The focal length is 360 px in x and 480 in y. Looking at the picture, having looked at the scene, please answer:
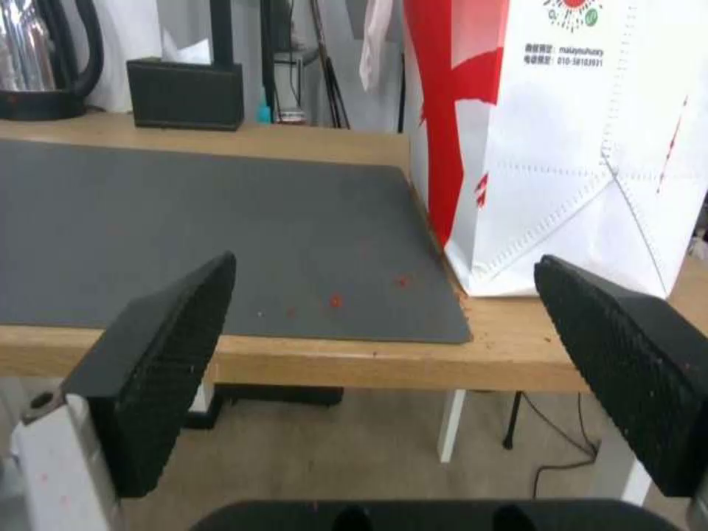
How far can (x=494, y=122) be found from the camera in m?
0.283

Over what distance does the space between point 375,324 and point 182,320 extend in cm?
20.8

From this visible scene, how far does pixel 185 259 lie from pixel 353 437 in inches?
41.44

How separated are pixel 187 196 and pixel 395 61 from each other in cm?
254.4

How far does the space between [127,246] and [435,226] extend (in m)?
0.311

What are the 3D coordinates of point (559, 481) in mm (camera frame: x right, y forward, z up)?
(712, 1224, -567)

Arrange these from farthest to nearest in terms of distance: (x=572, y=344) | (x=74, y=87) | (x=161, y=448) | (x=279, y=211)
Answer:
(x=74, y=87) → (x=279, y=211) → (x=572, y=344) → (x=161, y=448)

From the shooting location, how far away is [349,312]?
0.967 ft

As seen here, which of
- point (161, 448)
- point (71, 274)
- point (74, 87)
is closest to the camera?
point (161, 448)

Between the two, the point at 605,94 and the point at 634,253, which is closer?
the point at 605,94

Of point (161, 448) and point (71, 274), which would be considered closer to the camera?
point (161, 448)

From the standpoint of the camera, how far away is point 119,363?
70 mm

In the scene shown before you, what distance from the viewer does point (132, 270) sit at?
323 millimetres

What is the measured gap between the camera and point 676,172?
288mm

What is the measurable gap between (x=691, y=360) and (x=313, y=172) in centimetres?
55.2

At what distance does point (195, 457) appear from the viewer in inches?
45.48

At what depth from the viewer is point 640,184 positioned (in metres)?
0.290

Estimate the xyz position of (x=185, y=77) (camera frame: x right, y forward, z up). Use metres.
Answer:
(-0.345, 0.727, 0.287)

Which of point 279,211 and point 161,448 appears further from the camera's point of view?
point 279,211

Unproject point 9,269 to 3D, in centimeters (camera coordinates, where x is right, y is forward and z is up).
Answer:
(-29.9, 30.6, -0.4)

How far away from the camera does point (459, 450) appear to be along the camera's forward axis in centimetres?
127.4

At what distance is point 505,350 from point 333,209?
0.269 m

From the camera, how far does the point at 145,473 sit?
0.235 ft
